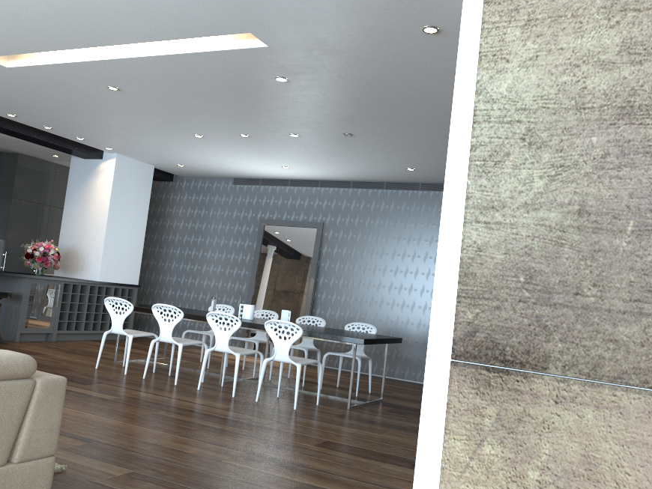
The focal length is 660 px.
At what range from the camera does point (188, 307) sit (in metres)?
11.8

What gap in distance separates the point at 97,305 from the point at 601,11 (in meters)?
10.1

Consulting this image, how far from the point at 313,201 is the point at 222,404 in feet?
17.2

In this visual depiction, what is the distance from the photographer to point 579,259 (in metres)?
1.50

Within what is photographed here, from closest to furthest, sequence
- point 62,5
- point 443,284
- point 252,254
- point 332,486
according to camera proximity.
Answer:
1. point 443,284
2. point 332,486
3. point 62,5
4. point 252,254

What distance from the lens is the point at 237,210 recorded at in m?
11.6

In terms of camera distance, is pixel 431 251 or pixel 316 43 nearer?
pixel 316 43

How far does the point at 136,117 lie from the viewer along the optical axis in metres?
7.97

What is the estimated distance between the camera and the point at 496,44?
64.5 inches

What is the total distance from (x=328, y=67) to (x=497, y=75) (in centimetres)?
401

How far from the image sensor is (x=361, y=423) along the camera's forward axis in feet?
20.1

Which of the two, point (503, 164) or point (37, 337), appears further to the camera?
point (37, 337)

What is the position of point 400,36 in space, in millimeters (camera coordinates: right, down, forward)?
(528, -1476, 4690)

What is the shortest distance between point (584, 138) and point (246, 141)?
7395mm

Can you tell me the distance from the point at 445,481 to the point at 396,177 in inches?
340

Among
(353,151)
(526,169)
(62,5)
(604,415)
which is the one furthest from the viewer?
(353,151)

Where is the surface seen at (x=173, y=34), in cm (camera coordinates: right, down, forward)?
(-118, -164, 509)

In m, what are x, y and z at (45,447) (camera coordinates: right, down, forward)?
(-1.32, 0.95, 3.11)

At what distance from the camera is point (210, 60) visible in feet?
18.4

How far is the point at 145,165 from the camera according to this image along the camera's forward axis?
1114 cm

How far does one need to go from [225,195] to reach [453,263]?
9.59m

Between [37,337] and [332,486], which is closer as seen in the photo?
[332,486]

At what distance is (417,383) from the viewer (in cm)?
989
